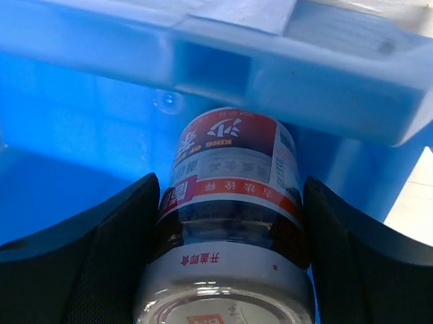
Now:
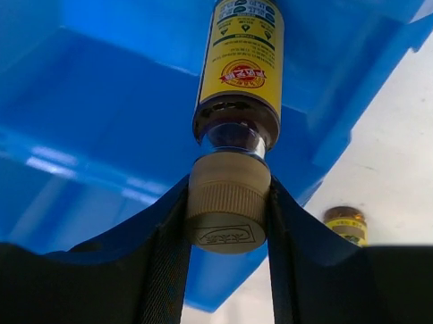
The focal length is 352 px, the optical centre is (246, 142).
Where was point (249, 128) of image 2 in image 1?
moved
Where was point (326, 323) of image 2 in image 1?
on the gripper
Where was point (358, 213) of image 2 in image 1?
out of view
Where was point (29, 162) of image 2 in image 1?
out of view
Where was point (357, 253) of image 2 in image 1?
on the gripper
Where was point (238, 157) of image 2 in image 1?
moved
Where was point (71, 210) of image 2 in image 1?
out of view
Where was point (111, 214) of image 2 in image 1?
out of view
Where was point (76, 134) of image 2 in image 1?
out of view
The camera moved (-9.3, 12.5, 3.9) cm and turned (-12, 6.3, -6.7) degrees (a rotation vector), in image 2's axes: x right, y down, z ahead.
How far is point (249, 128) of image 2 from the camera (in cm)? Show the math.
Same point in image 1: it moved, so can't triangulate
Estimated depth ≈ 14.3 cm
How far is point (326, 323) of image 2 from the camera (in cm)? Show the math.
Same point in image 1: it moves with the camera, so can't triangulate
Estimated depth ≈ 5.6 cm
